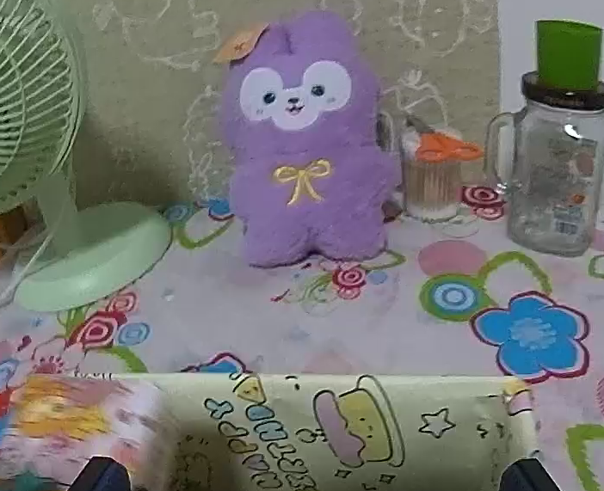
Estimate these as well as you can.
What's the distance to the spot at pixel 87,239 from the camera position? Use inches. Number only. 19.2
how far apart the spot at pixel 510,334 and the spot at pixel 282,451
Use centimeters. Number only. 19.8
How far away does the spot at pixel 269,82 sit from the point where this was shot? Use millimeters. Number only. 426
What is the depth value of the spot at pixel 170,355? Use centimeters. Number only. 36.4
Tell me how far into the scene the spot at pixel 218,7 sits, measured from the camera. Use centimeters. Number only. 47.0
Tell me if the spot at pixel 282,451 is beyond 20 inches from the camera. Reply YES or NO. NO
